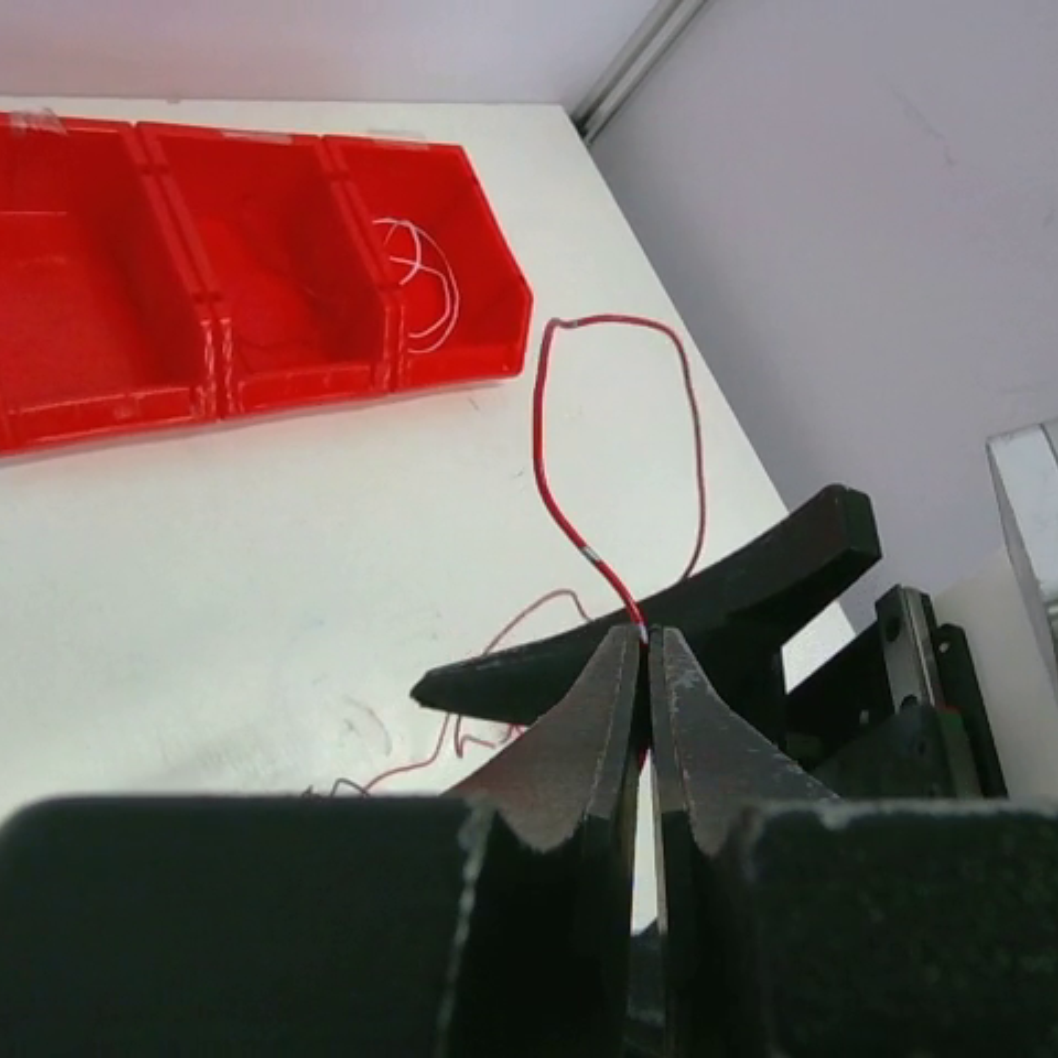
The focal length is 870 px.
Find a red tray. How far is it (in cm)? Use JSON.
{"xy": [78, 298], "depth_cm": 53.4}
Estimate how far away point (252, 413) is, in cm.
55.7
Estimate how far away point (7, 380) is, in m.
0.494
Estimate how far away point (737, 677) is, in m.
0.225
